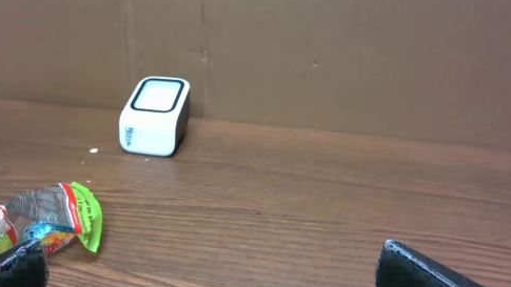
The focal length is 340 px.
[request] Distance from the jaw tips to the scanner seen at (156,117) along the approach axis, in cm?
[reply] Approx. 40.2 cm.
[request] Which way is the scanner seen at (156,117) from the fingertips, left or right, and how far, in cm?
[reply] I'd say 8.2 cm to the left.
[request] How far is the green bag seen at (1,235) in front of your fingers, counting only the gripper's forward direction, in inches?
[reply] That'd be 6.0 in.
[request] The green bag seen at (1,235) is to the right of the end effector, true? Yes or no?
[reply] no
